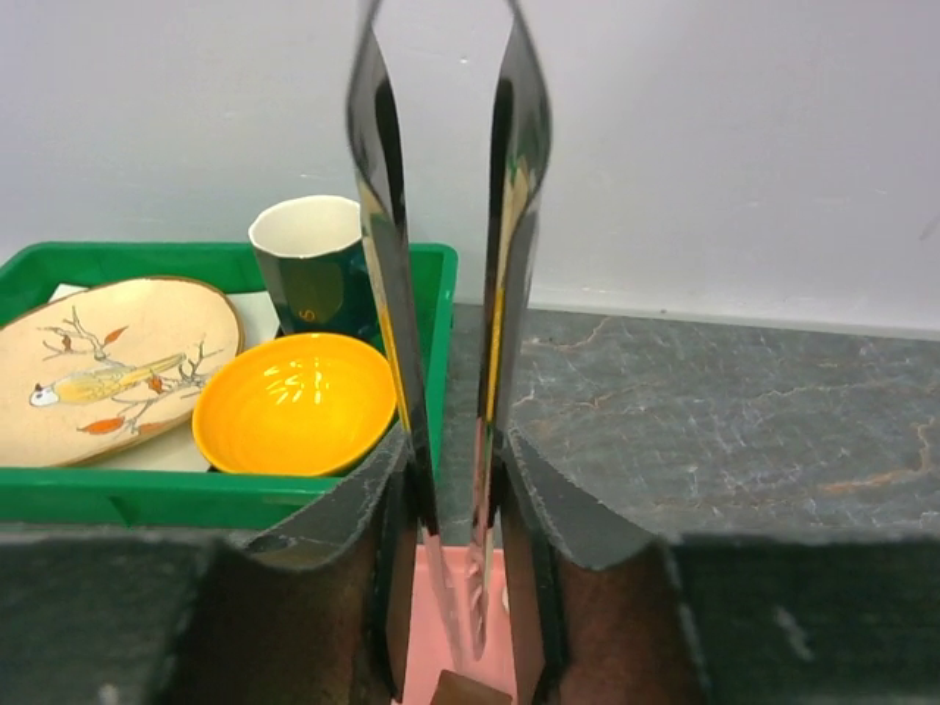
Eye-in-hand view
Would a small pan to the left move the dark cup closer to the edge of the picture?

no

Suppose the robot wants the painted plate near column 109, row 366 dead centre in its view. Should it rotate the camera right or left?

left

